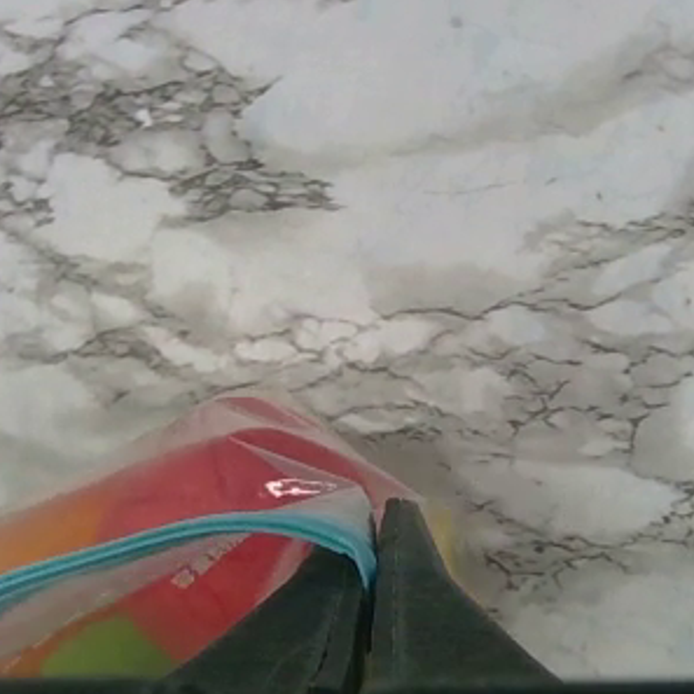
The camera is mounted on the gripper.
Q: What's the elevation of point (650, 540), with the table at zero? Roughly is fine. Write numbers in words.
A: zero centimetres
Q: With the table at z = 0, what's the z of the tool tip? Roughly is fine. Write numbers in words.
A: eighteen centimetres
